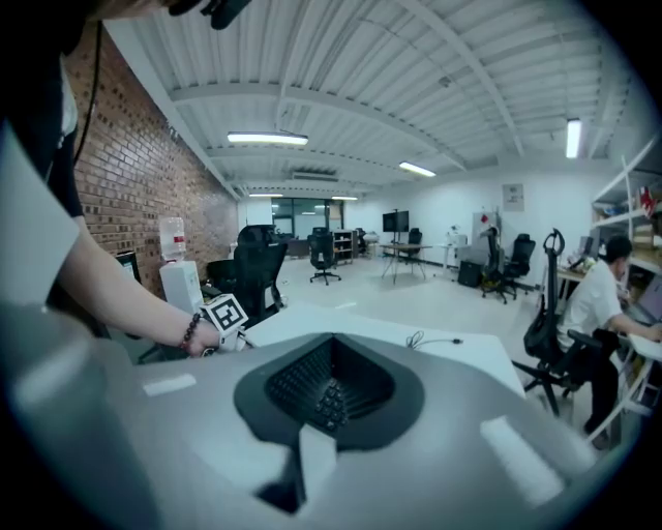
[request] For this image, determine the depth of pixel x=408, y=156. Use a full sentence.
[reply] From the viewpoint of this photo, pixel x=408, y=156 is 308.7 cm away.
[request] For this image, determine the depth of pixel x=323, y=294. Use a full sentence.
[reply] From the viewpoint of this photo, pixel x=323, y=294 is 249.9 cm away.
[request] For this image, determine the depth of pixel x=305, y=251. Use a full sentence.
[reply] From the viewpoint of this photo, pixel x=305, y=251 is 495.2 cm away.
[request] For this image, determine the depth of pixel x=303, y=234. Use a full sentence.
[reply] From the viewpoint of this photo, pixel x=303, y=234 is 469.4 cm away.
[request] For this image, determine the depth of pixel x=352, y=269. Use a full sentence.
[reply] From the viewpoint of this photo, pixel x=352, y=269 is 384.3 cm away.
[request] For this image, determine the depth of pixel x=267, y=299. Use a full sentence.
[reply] From the viewpoint of this photo, pixel x=267, y=299 is 113.5 cm away.
